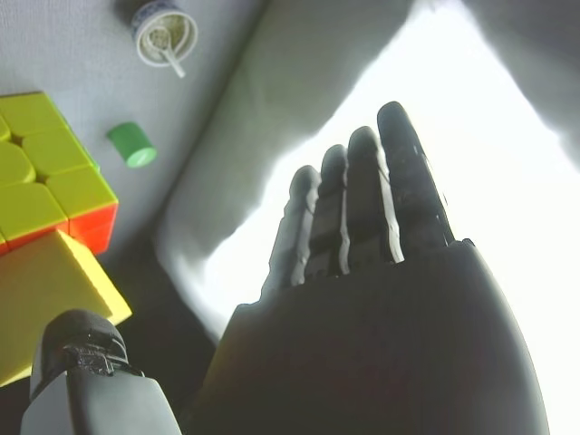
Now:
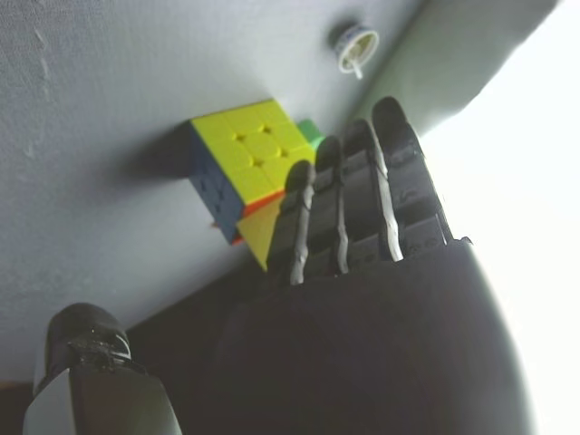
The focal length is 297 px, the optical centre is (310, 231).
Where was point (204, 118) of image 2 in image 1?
out of view
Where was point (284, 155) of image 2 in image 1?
[39, 178]
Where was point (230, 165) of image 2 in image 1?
out of view
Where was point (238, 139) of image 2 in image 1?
out of view
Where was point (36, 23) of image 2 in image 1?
out of view
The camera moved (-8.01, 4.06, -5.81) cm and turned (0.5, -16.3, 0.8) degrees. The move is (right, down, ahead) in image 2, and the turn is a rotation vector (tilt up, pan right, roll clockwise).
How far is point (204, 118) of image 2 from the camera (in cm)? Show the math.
Same point in image 1: out of view, so can't triangulate
Depth by eye ~ 25.5 cm
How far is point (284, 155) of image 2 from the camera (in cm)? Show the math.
Same point in image 1: (39, 178)
Lens distortion: small
With the camera's turn undone = (39, 178) rotated by (-0.5, 16.3, -0.8) degrees = (164, 192)
Parallax in x = 164 - 284 = -120 px
Pixels from centre = 164 - 310 = -146 px
Depth = (focal length * move right - pixels from centre * move ahead) / parallax = (297 * (-8.01) - (-146) * (-5.81)) / (-120) = (-2378.97 - 848.26) / (-120) = -3227.23 / (-120) = 26.9 cm
